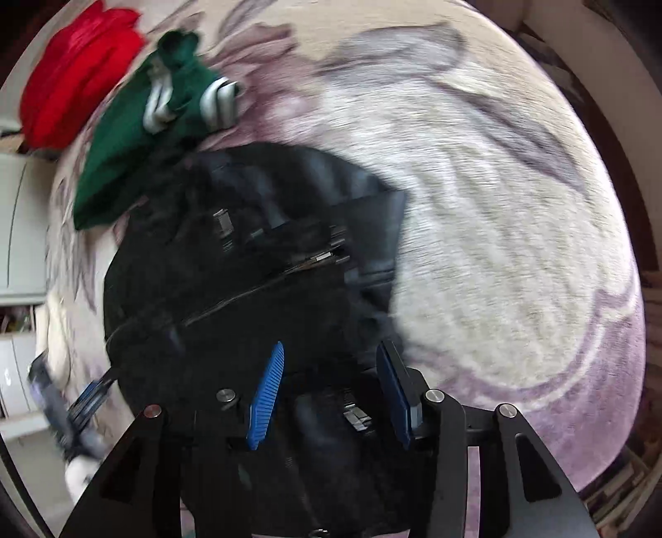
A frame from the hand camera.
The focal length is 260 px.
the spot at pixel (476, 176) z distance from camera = 22.6 cm
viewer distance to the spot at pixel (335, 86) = 26.2 cm
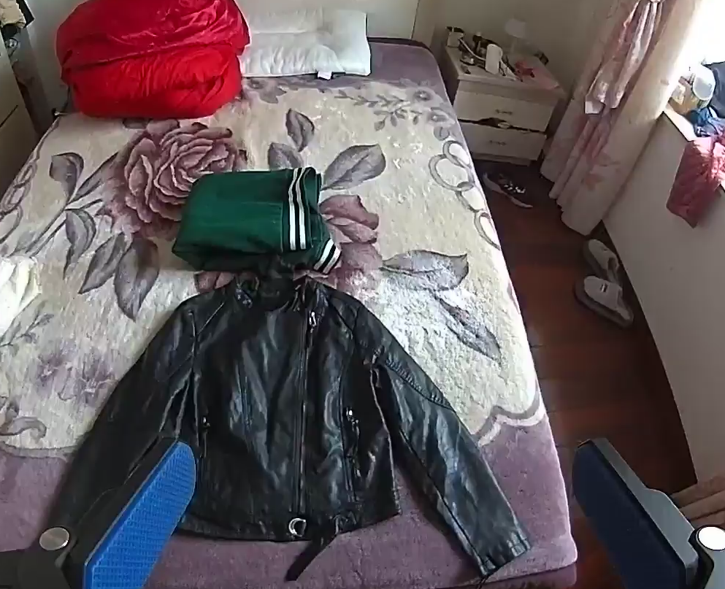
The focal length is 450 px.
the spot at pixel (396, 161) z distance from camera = 140.5 cm
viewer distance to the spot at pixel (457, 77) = 188.1 cm
